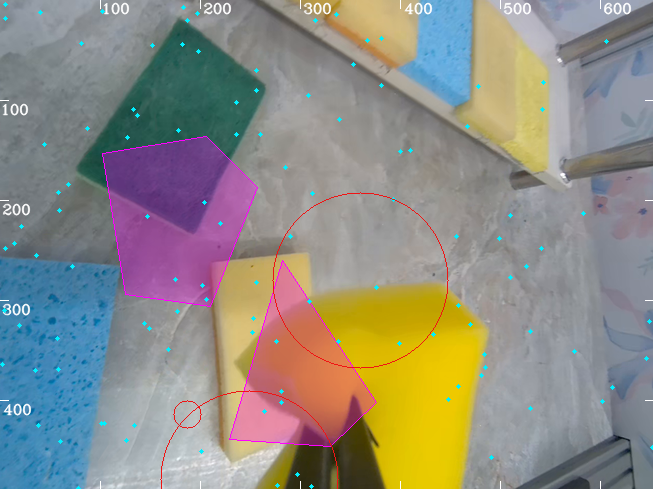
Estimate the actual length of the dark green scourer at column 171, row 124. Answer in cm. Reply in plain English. The estimated length of the dark green scourer at column 171, row 124 is 11.4 cm.
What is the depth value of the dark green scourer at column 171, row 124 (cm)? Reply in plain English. Seen from the camera, the dark green scourer at column 171, row 124 lies at a depth of 21.7 cm.
